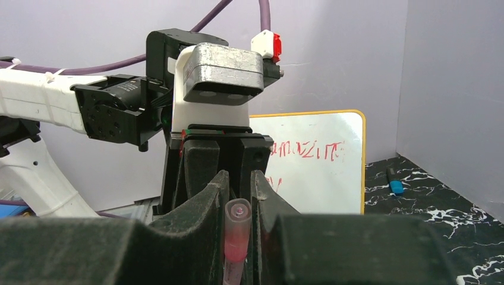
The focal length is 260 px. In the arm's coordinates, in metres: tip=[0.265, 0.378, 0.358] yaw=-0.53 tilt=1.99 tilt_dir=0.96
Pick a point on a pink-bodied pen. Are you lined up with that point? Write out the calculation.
Pink-bodied pen: pixel (238, 211)
Going straight down, the gripper lands: below the picture
Error right in the picture ≈ 0.003 m
Error up in the picture ≈ -0.038 m, ignoring height (the point only appears above the landing spot because of the viewpoint)
Picture right, in the arm's axes = (cos(yaw), sin(yaw)) = (cos(-0.53), sin(-0.53)) = (0.863, -0.506)
Picture up, in the arm's axes = (-sin(yaw), cos(yaw)) = (0.506, 0.863)
Move = error right × picture right + error up × picture up = 0.003 × (0.863, -0.506) + (-0.038) × (0.506, 0.863) = (-0.017, -0.034) m
Target = tip + move = (0.265, 0.378) + (-0.017, -0.034) = (0.248, 0.344) m
Distance to move = √((-0.017)² + (-0.034)²) = 0.038 m
Lined up (within 0.02 m)? 0.038 ≥ 0.02, so no
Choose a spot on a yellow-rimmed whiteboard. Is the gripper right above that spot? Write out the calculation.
Yellow-rimmed whiteboard: pixel (315, 168)
Going straight down, the gripper lands: below the picture
Error right in the picture ≈ 0.106 m
Error up in the picture ≈ 0.315 m
Picture right, in the arm's axes = (cos(yaw), sin(yaw)) = (cos(-0.53), sin(-0.53)) = (0.863, -0.506)
Picture up, in the arm's axes = (-sin(yaw), cos(yaw)) = (0.506, 0.863)
Move = error right × picture right + error up × picture up = 0.106 × (0.863, -0.506) + 0.315 × (0.506, 0.863) = (0.251, 0.218) m
Target = tip + move = (0.265, 0.378) + (0.251, 0.218) = (0.516, 0.596) m
Distance to move = √(0.251² + 0.218²) = 0.332 m
Lined up (within 0.02 m)? 0.332 ≥ 0.02, so no
